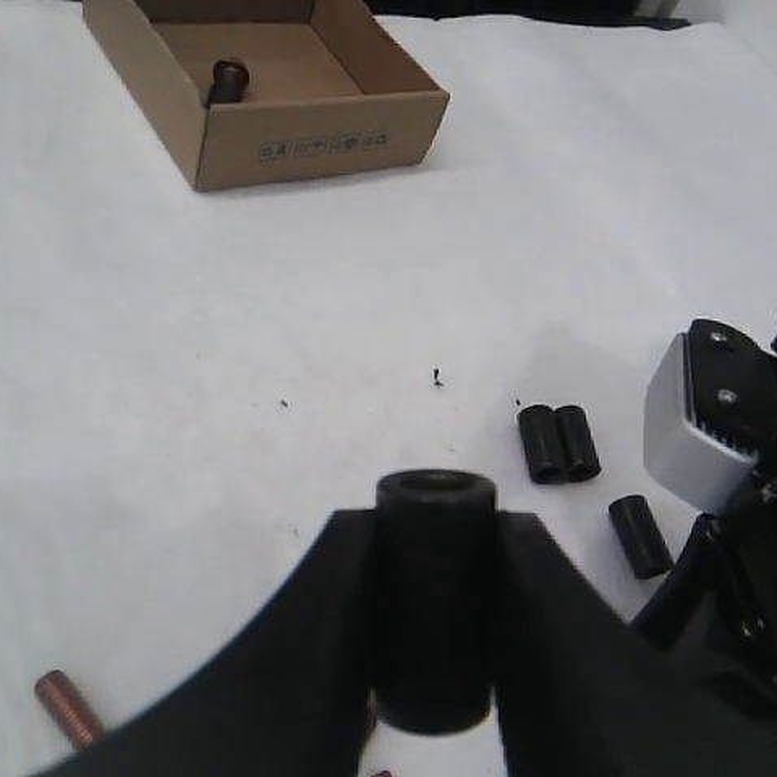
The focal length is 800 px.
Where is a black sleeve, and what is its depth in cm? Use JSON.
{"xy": [436, 609], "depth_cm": 10.6}
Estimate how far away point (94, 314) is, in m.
0.331
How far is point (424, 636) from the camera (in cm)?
10.6
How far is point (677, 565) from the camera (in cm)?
28.8
